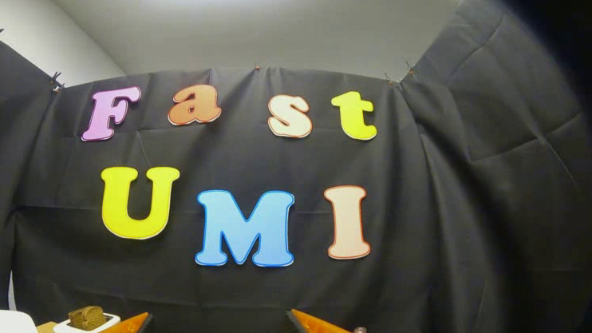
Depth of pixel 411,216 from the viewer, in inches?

36

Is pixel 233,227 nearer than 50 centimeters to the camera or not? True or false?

False

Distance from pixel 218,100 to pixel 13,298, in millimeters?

1463

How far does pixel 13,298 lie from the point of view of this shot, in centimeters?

43

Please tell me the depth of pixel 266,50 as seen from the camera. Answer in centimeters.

226

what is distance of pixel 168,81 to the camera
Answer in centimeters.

111

